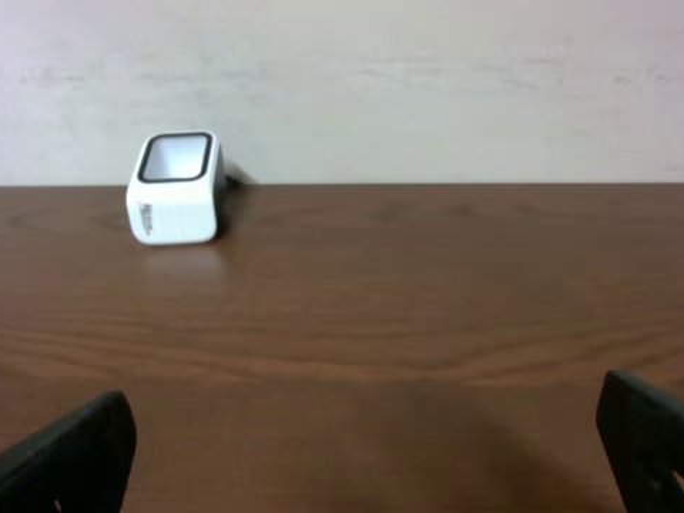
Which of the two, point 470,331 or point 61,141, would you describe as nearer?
point 470,331

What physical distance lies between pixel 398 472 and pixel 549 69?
474 mm

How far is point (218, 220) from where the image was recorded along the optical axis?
49.9 cm

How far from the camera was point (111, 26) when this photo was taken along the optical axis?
53.8cm

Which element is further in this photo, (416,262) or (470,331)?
(416,262)

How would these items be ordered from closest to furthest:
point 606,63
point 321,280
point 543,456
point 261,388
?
1. point 543,456
2. point 261,388
3. point 321,280
4. point 606,63

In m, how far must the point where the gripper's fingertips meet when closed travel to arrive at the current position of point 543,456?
0.222

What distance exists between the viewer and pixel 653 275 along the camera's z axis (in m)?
0.416

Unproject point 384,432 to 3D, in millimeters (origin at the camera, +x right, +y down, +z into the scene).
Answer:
(26, 109, 285)

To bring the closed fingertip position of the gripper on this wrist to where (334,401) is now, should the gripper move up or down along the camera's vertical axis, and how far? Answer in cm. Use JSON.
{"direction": "down", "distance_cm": 6.2}

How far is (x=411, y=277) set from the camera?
426 millimetres

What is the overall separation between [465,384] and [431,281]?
0.122 metres

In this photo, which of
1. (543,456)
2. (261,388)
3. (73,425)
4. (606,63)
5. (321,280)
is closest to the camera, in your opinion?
(73,425)

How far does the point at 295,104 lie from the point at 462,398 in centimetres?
40.5

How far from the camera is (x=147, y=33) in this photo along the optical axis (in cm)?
53.8

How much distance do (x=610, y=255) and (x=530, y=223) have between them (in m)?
0.090

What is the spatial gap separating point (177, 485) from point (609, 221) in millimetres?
490

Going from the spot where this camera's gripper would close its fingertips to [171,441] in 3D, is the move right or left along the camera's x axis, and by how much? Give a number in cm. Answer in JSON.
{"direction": "left", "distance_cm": 10.7}

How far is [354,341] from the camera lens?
1.166 feet

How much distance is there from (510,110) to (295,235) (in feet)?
0.984

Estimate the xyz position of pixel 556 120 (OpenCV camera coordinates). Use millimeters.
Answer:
(261, -165, 552)

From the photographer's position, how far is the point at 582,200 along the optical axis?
1.815ft

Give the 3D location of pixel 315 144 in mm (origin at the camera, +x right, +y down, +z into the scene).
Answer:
(-33, -142, 588)

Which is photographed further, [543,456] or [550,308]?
[550,308]

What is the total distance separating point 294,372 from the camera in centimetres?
33.0

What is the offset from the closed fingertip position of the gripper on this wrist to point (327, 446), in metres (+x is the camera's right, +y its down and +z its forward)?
(-0.011, 0.080, 0.183)

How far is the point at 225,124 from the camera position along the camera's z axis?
0.584 m
